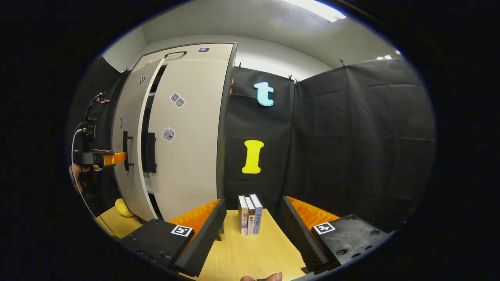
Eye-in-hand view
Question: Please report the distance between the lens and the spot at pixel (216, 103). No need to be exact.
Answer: around 0.39 m

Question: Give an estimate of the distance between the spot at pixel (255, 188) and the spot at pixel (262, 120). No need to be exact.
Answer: around 0.70 m

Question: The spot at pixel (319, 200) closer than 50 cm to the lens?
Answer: nope

